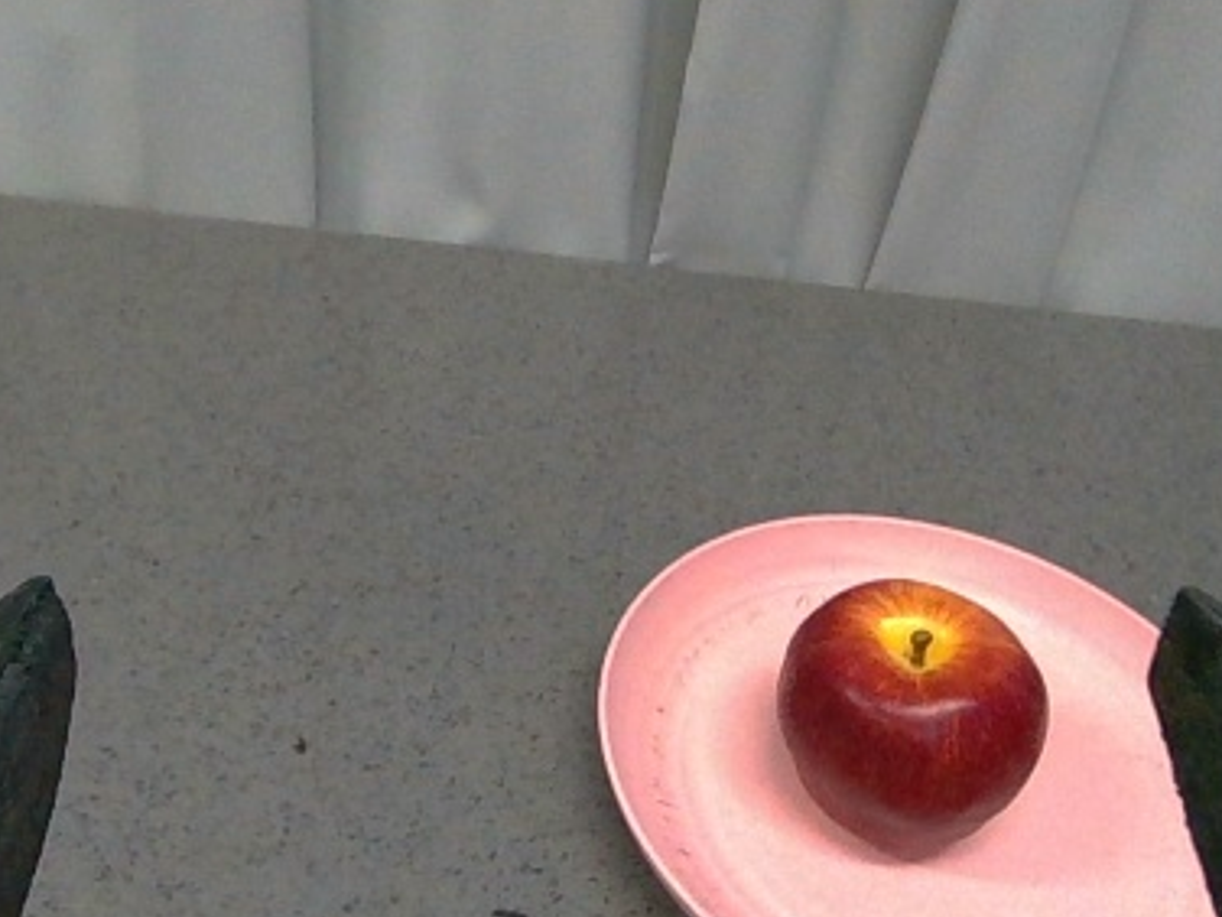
how wide the apple at pixel x=914, y=710 is? Answer in inches. Number only.
3.1
Ranking the plate at pixel x=713, y=775 and the apple at pixel x=914, y=710 by distance from the camera, which comes out farther?
plate
